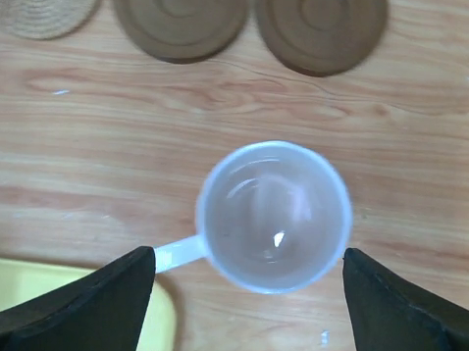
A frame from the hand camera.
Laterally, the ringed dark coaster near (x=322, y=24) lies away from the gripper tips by 54 mm right.
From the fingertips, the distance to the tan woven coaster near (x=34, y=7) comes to 290 mm.
